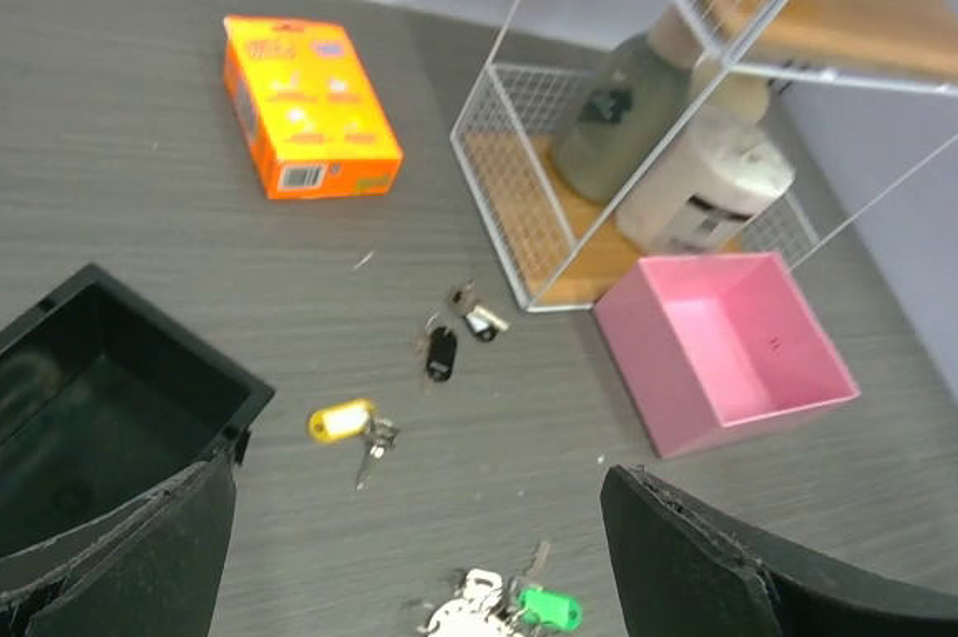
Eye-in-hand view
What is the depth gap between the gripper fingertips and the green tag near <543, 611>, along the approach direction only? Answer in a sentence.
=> The forward offset of the green tag near <543, 611> from the gripper's fingertips along the gripper's pointing direction is 8.5 centimetres.
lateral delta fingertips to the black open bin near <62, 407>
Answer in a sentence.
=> Relative to the jaws, the side-to-side position of the black open bin near <62, 407> is 21.4 centimetres left.
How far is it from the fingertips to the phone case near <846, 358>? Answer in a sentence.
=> This photo doesn't show any phone case.
